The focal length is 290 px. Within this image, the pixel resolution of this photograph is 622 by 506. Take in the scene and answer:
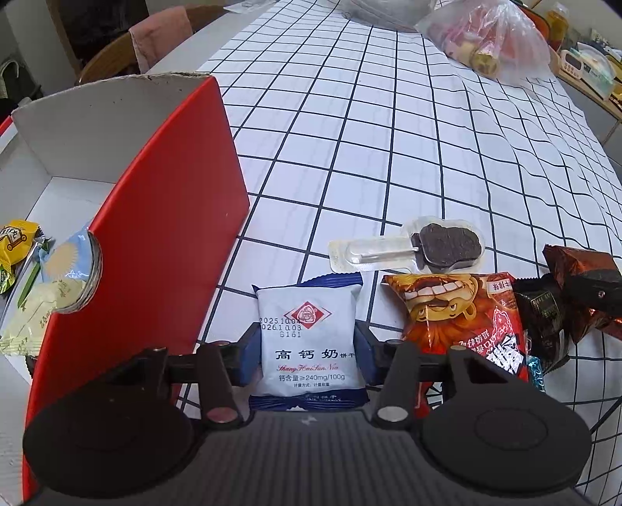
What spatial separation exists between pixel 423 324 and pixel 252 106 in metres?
0.259

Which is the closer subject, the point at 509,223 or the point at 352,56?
the point at 509,223

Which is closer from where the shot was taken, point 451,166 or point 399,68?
point 451,166

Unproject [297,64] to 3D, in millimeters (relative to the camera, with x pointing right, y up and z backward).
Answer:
(-13, 251, -315)

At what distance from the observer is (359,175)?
22.3 cm

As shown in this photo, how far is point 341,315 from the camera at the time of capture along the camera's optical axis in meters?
0.145

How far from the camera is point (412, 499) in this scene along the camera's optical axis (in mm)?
35

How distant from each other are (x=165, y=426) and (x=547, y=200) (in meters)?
0.336

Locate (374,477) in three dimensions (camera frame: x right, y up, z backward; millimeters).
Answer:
(12, -40, -42)

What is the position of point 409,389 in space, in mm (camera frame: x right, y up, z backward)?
(27, -35, -69)

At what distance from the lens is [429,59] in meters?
0.335

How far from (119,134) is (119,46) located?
540 millimetres

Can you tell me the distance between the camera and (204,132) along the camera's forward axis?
0.121m

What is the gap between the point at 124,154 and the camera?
0.603 feet

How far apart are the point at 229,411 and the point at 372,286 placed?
136 millimetres

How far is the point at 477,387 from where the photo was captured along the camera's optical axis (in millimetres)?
63

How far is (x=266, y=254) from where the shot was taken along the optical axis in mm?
192

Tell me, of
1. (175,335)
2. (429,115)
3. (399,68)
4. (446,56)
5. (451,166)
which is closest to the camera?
(175,335)

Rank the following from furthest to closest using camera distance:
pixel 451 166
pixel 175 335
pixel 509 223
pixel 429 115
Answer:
pixel 429 115
pixel 451 166
pixel 509 223
pixel 175 335

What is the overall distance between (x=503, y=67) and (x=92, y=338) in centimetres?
55.8

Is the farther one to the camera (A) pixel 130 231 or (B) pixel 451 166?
(B) pixel 451 166

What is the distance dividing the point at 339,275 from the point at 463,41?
0.449m

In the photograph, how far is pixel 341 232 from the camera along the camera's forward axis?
20.0cm
